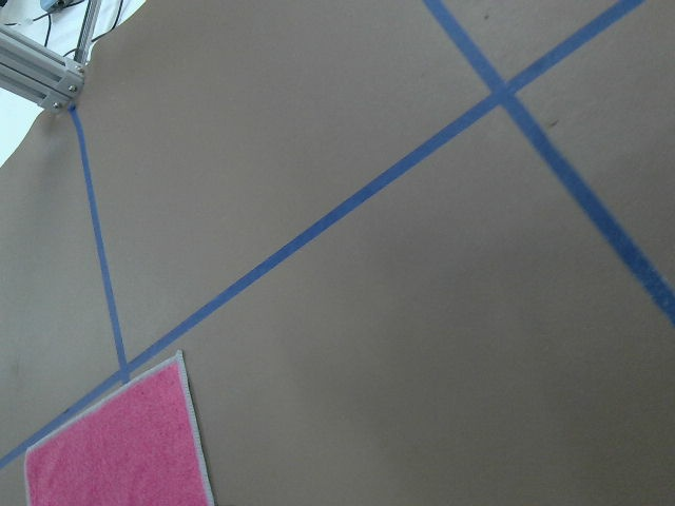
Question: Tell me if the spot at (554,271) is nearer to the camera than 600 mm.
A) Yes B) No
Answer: A

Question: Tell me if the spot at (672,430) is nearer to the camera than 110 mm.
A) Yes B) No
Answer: B

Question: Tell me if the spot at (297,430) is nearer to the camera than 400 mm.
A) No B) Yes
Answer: B

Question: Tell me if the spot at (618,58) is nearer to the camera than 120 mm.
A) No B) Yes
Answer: A

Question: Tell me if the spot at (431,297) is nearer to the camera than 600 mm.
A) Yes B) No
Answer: A

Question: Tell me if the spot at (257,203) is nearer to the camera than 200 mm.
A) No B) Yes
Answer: A

